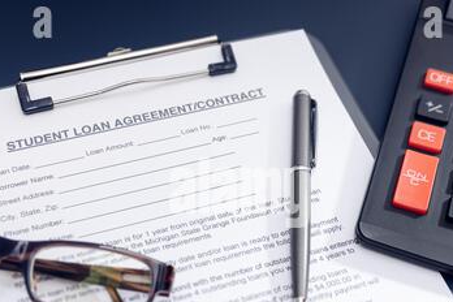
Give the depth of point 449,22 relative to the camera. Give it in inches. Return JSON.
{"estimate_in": 20.8}

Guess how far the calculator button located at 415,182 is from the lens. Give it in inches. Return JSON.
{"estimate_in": 18.8}

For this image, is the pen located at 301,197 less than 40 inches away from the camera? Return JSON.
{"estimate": true}

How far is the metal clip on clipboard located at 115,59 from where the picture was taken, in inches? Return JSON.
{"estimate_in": 20.7}

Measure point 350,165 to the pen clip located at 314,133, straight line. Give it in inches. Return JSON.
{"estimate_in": 1.0}

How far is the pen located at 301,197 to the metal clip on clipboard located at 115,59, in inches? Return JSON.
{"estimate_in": 5.2}

